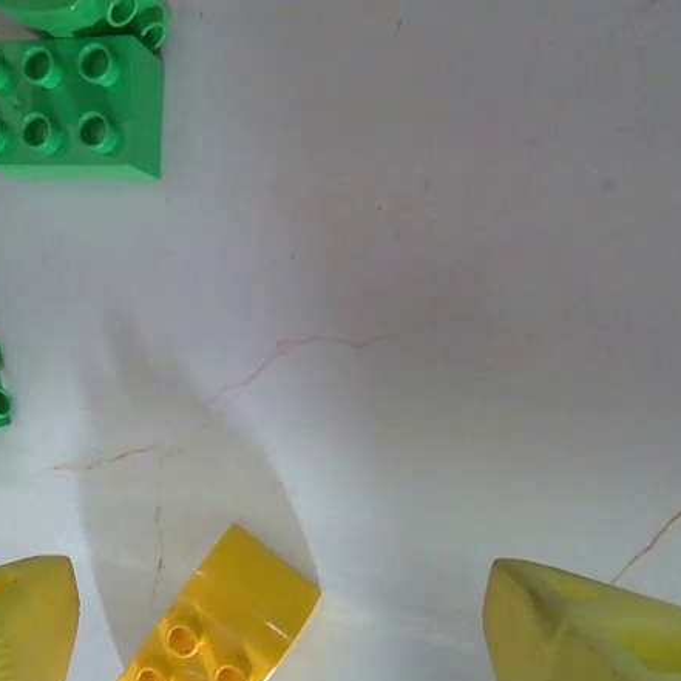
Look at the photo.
Report fingertip-to-yellow brick @ (220, 632) range. Reply in plain English. -> The fingertips are 7.4cm from the yellow brick @ (220, 632).
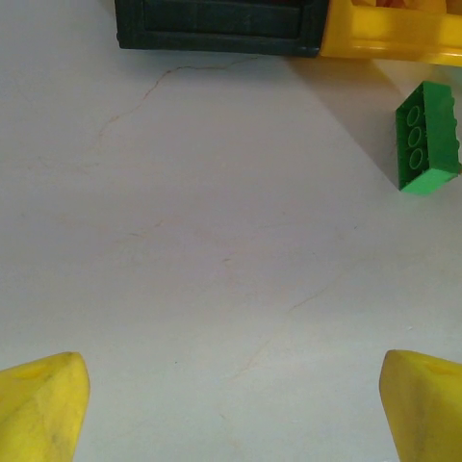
Report fingertip-to-yellow bin @ (410, 37) range. Reply in plain English. -> The fingertips are 23.9cm from the yellow bin @ (410, 37).
